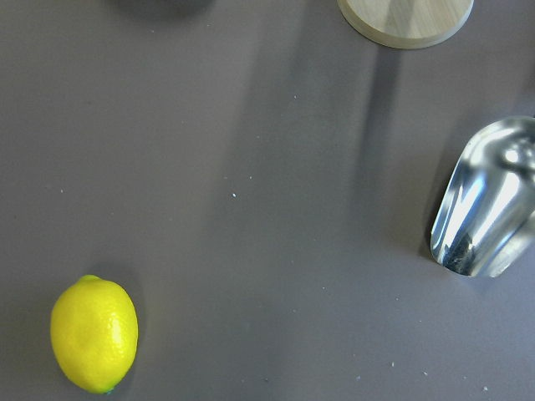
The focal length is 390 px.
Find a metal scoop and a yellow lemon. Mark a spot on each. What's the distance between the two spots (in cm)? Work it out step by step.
Metal scoop: at (483, 227), depth ≈ 34.3 cm
Yellow lemon: at (94, 322), depth ≈ 29.4 cm
Gap in the image plane ≈ 33.2 cm
Depth gap = 34.3 − 29.4 = 4.9 cm
Straight-line distance = √(gap in the image plane² + depth gap²) = √(33.2² + 4.9²) = 33.6 cm
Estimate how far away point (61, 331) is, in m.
0.292
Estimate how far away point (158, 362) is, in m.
0.339
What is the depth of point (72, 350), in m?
0.288
